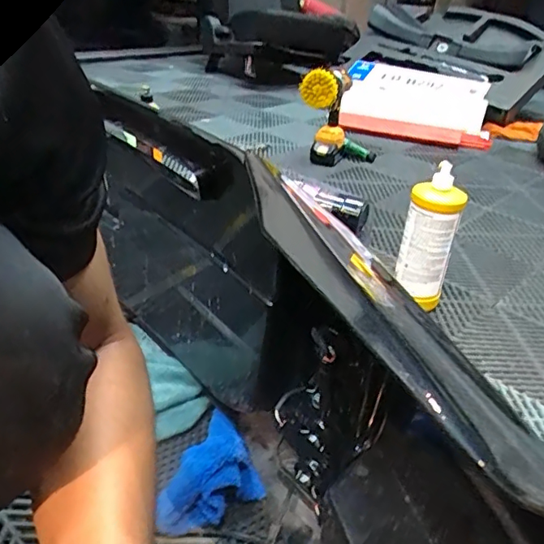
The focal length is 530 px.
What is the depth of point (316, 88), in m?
1.419
